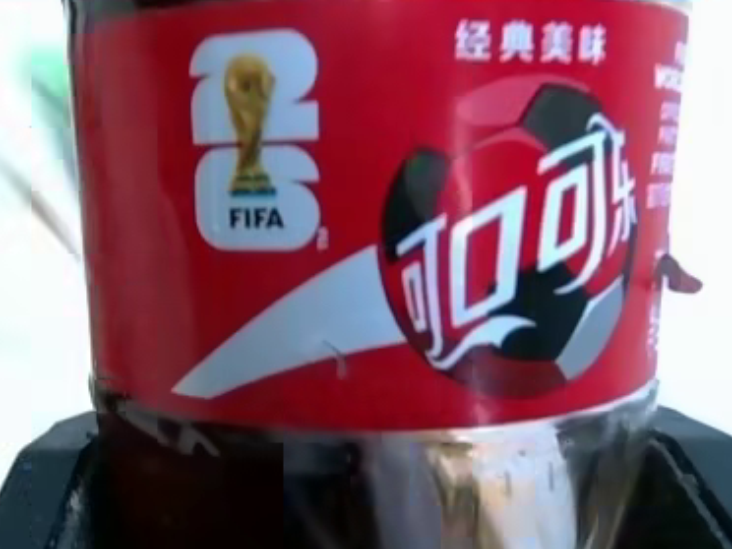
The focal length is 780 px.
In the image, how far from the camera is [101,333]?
0.228 feet

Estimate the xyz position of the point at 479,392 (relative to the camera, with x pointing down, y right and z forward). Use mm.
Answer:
(9, 9, 62)

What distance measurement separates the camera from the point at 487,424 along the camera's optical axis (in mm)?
63

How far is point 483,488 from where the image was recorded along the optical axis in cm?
6.3

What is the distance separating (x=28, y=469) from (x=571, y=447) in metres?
0.050

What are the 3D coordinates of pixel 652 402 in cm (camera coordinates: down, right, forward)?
(1.2, 2.7, 7.7)

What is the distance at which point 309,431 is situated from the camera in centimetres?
6.0

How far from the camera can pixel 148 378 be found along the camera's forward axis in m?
0.065

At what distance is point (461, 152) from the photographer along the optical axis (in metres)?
0.060

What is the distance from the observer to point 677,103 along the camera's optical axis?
2.91 inches

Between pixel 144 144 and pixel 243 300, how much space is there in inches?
0.60

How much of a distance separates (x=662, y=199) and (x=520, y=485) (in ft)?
0.093

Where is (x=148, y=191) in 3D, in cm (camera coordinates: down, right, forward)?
(-0.7, -1.8, 6.3)

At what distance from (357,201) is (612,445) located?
3.2cm

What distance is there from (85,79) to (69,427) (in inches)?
1.42

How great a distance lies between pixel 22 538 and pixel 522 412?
0.043 metres

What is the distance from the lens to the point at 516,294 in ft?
0.205

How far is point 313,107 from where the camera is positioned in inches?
2.32
